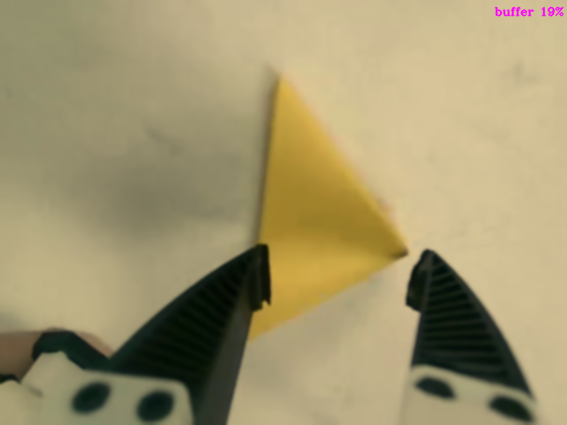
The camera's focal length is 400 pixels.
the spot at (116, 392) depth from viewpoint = 76 millimeters
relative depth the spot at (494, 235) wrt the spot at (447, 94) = 23 millimeters
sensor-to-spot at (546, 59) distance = 126 millimeters
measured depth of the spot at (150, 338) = 92 millimeters
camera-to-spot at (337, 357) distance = 188 millimeters
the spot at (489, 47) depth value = 125 millimeters
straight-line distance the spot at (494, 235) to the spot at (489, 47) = 69 millimeters
